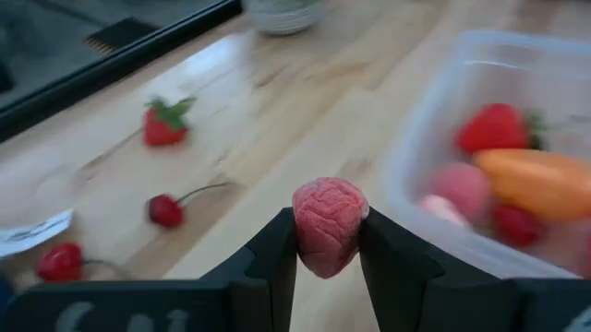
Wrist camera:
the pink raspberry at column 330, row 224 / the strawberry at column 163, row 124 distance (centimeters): 18.6
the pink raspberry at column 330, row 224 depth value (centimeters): 9.0
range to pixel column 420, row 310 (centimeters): 6.1
